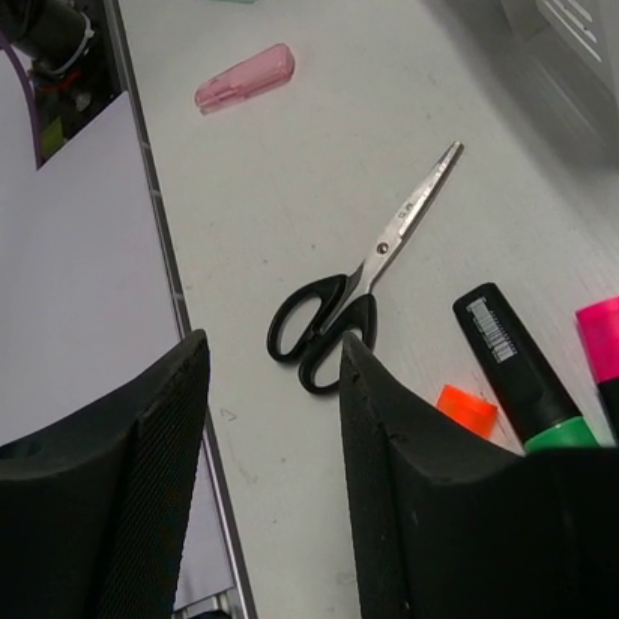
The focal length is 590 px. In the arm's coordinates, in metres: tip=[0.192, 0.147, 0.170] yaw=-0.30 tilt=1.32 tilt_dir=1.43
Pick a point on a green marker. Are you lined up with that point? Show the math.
Green marker: pixel (543, 413)
Spot straight below the gripper: (464, 427)
Offset right in the image ≈ 0.037 m
Offset up in the image ≈ 0.001 m
Image right, in the arm's axes = (cos(yaw), sin(yaw)) = (cos(-0.30), sin(-0.30)) = (0.955, -0.296)
Image up, in the arm's axes = (-sin(yaw), cos(yaw)) = (0.296, 0.955)
Move = offset right × image right + offset up × image up = 0.037 × (0.955, -0.296) + 0.001 × (0.296, 0.955) = (0.036, -0.010) m
New position = tip + move = (0.192, 0.147) + (0.036, -0.010) = (0.228, 0.137) m
Distance to move = √(0.036² + (-0.010)²) = 0.037 m
Lined up (within 0.02 m)? 0.037 ≥ 0.02, so no
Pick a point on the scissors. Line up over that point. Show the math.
Scissors: pixel (346, 310)
Spot straight below the gripper: (464, 427)
Offset right in the image ≈ -0.058 m
Offset up in the image ≈ 0.066 m
Image right, in the arm's axes = (cos(yaw), sin(yaw)) = (cos(-0.30), sin(-0.30)) = (0.955, -0.296)
Image up, in the arm's axes = (-sin(yaw), cos(yaw)) = (0.296, 0.955)
Move = offset right × image right + offset up × image up = -0.058 × (0.955, -0.296) + 0.066 × (0.296, 0.955) = (-0.036, 0.080) m
New position = tip + move = (0.192, 0.147) + (-0.036, 0.080) = (0.156, 0.227) m
Distance to move = √((-0.036)² + 0.080²) = 0.088 m
Lined up before the move (within 0.02 m)? 0.088 ≥ 0.02, so no
